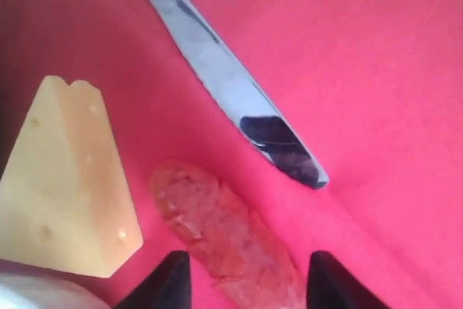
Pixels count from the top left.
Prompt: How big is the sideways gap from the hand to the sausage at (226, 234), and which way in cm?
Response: 0.7 to the left

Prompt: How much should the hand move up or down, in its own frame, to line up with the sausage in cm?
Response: 0.4 up

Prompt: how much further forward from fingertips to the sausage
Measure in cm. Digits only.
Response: 1.7

